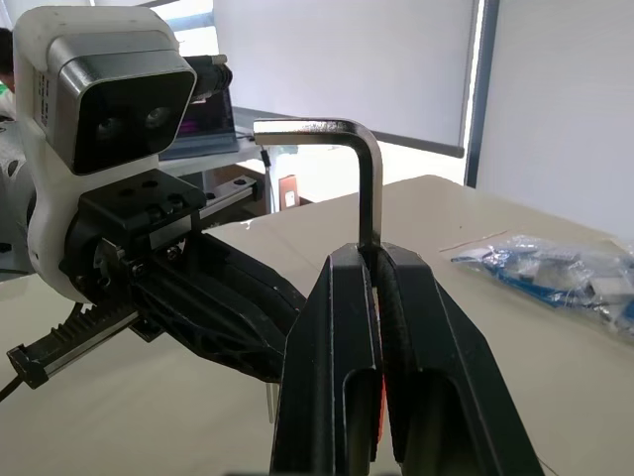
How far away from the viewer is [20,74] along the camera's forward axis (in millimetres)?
116

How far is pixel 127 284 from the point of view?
0.444ft

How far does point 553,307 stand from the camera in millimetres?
449

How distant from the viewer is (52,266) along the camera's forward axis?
0.493 feet

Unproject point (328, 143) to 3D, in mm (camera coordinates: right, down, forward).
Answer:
(4, -22, 92)

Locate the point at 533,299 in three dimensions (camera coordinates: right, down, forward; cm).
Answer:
(26.4, 7.4, 46.4)

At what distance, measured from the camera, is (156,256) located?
13.9cm

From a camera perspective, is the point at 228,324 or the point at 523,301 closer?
the point at 228,324

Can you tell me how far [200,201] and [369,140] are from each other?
0.082 m

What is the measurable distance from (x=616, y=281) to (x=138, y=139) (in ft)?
1.703

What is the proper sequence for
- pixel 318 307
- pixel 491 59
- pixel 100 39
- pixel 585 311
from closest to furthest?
pixel 318 307
pixel 100 39
pixel 585 311
pixel 491 59

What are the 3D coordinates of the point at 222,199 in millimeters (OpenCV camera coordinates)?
(-39, -17, 176)

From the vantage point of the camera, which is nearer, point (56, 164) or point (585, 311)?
point (56, 164)

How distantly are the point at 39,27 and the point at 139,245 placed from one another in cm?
6.7

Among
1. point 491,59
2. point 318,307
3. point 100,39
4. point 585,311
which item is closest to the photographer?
point 318,307

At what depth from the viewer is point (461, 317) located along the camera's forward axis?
6.8cm

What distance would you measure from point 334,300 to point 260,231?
600mm

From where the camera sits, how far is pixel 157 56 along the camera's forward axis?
0.121 meters

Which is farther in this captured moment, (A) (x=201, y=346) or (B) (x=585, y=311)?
(B) (x=585, y=311)

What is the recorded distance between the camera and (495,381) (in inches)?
2.37

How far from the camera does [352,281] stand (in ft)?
0.246

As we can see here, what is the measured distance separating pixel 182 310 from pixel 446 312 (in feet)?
0.280

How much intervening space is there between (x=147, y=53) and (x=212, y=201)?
0.222ft
